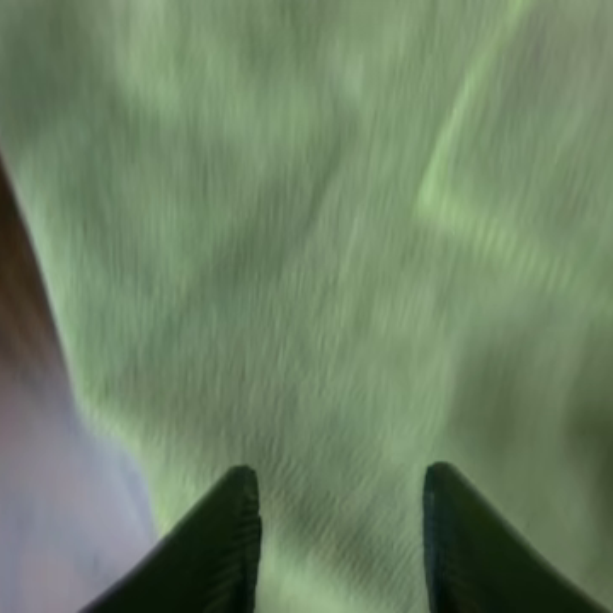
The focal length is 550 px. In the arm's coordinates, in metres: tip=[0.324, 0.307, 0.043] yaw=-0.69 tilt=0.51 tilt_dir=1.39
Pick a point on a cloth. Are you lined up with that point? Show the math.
Cloth: at (465, 232)
Where the gripper would land: (388, 438)
Gap right in the picture: about 0.020 m
Gap up in the picture: about 0.053 m
Picture right, in the arm's axes = (cos(yaw), sin(yaw)) = (cos(-0.69), sin(-0.69)) = (0.771, -0.637)
Picture up, in the arm's axes = (-sin(yaw), cos(yaw)) = (0.637, 0.771)
Move = gap right * picture right + gap up * picture up = 0.020 * (0.771, -0.637) + 0.053 * (0.637, 0.771) = (0.049, 0.028) m
Target = tip + move = (0.324, 0.307) + (0.049, 0.028) = (0.373, 0.335) m
Distance to move = sqrt(0.049^2 + 0.028^2) = 0.056 m
Lined up (within 0.02 m)? 0.056 >= 0.02, so no
